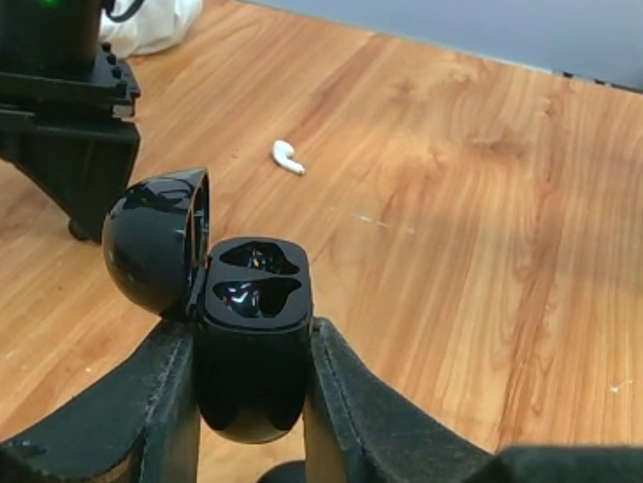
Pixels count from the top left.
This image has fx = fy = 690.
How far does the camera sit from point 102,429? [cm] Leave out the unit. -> 8.0
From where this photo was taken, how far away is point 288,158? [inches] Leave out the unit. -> 18.9
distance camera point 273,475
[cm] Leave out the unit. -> 27.6
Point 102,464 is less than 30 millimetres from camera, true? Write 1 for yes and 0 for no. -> 0
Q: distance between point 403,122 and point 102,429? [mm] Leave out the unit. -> 489
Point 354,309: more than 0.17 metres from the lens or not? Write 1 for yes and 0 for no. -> 1
